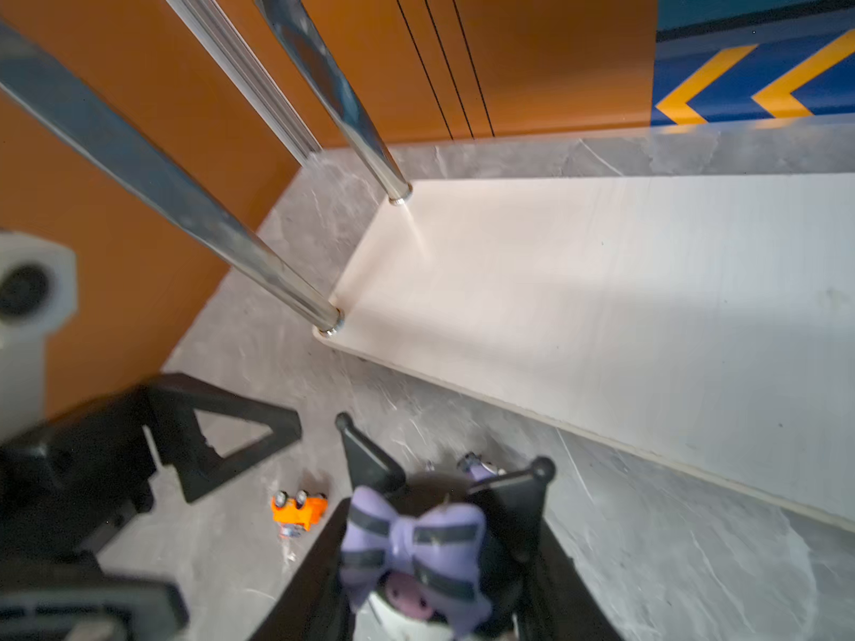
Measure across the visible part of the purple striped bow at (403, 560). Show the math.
Real size ≈ 2.6 cm
Edges: (341, 550), (478, 573)
Size in pixels = sqrt((478 - 341)^2 + (573 - 550)^2) = 139 px
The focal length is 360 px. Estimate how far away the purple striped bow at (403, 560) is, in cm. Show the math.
Depth = focal length * real size / size in pixels = 360 * 2.6 / 139 = 6.7 cm
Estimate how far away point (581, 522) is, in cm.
25.2
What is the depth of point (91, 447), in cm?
15.5
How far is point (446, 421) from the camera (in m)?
0.329
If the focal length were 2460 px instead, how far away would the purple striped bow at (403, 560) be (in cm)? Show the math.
Depth = focal length * real size / size in pixels = 2460 * 2.6 / 139 = 46.0 cm
